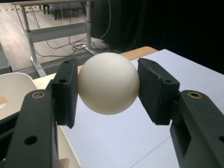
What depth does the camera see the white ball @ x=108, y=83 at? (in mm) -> 103 mm
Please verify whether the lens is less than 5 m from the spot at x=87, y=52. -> yes
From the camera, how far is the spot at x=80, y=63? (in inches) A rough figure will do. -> 76 in
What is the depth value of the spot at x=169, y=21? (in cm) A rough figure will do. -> 146 cm
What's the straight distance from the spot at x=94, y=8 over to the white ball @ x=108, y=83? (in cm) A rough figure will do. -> 224 cm
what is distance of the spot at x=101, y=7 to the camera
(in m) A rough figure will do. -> 1.99 m
